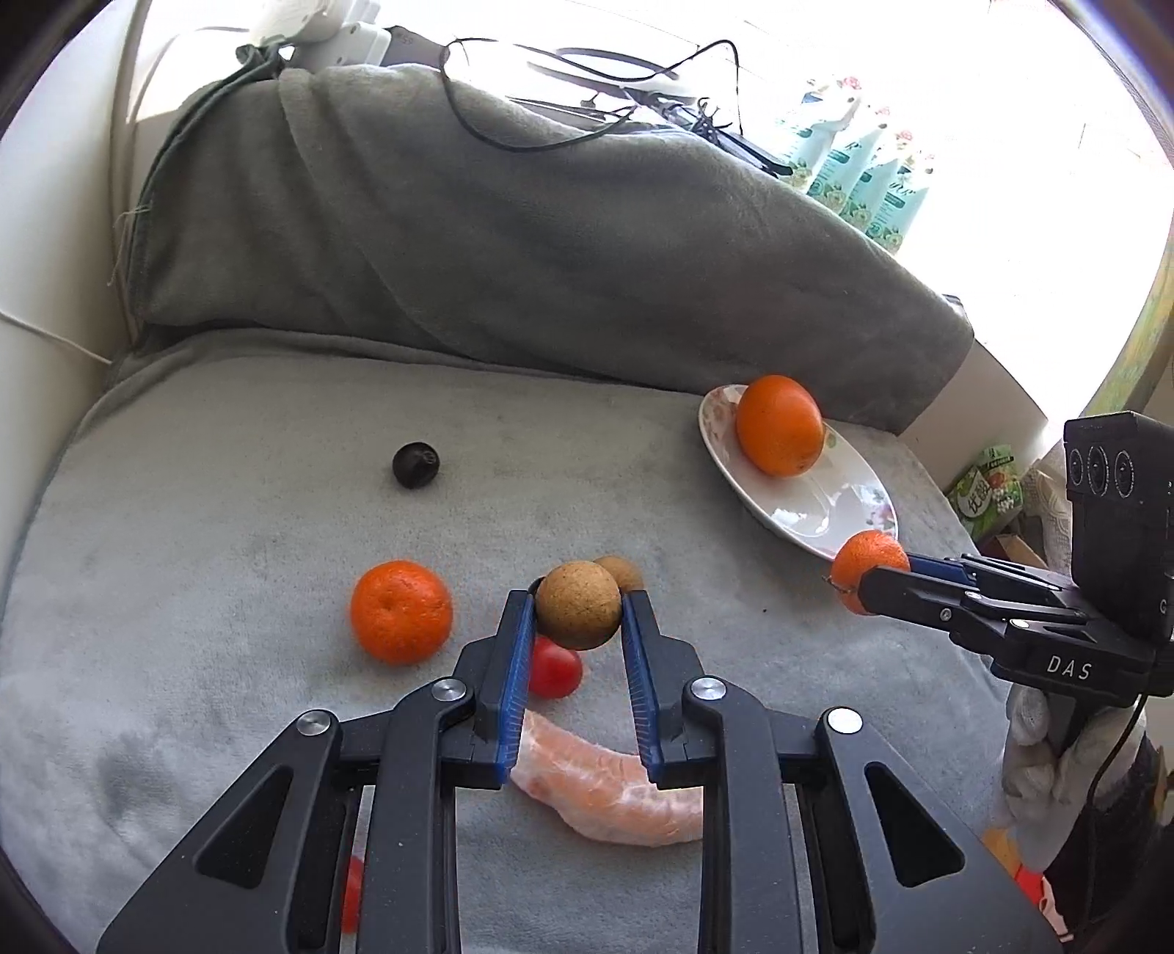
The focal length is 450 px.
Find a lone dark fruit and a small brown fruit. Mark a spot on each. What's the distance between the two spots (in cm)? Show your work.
Lone dark fruit: pixel (415, 465), depth ≈ 21.4 cm
Small brown fruit: pixel (577, 605), depth ≈ 11.1 cm
Gap in the image plane ≈ 9.0 cm
Depth gap = 21.4 − 11.1 = 10.3 cm
Straight-line distance = √(gap in the image plane² + depth gap²) = √(9.0² + 10.3²) = 13.7 cm
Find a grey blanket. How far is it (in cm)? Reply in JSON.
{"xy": [220, 514], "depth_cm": 17.1}
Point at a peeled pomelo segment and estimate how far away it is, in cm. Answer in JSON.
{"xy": [610, 797], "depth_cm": 12.5}
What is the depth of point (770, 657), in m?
0.212
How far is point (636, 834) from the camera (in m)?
0.123
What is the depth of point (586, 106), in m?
0.460
